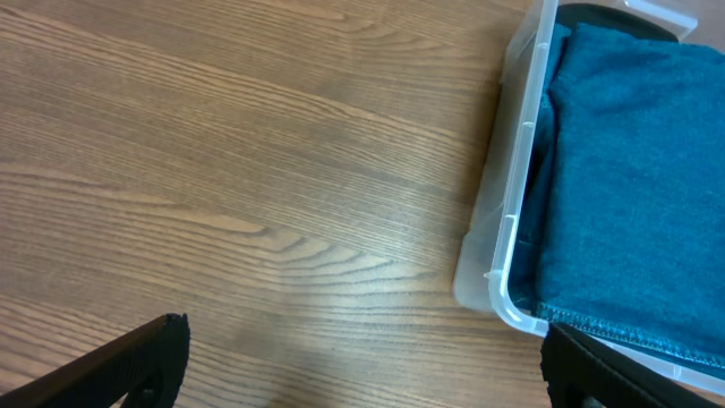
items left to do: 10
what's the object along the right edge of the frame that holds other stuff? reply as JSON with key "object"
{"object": "clear plastic bin"}
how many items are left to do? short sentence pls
There are 10 items left to do.
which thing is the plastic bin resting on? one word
Table
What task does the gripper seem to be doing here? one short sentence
It seems to be packing or unpacking folded fabric in a clear bin.
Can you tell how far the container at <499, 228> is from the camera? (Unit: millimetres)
267 millimeters
